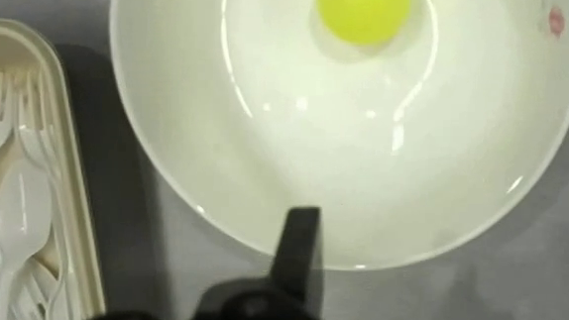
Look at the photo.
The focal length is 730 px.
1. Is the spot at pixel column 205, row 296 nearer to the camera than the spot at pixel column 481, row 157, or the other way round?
In the depth comparison of the spot at pixel column 481, row 157 and the spot at pixel column 205, row 296, the closer one is the spot at pixel column 481, row 157.
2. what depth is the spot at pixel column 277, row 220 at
Along the camera's viewing axis, the spot at pixel column 277, row 220 is 30.7 cm out.
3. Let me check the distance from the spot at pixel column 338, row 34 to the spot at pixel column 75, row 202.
distance from the spot at pixel column 338, row 34 to the spot at pixel column 75, row 202 is roughly 14.1 cm
